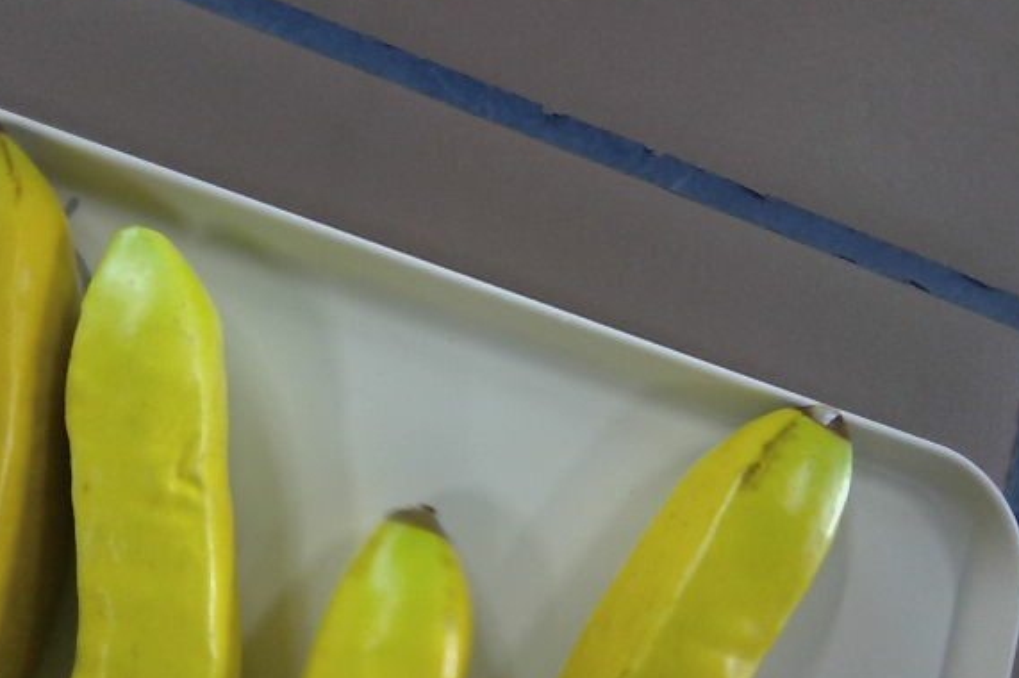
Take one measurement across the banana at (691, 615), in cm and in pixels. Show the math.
Actual span ≈ 3.6 cm
Edge pixels: (615, 577), (765, 653)
Span in pixels = √((765 - 615)² + (653 - 577)²) = 168 px
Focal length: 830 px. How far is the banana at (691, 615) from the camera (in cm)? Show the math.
Distance = focal length × actual span / span in pixels = 830 × 3.6 / 168 = 17.8 cm
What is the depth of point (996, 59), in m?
0.255
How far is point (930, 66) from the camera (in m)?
0.250
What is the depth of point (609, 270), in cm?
22.5
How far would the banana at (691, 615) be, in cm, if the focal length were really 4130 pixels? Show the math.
Distance = focal length × actual span / span in pixels = 4130 × 3.6 / 168 = 88.5 cm
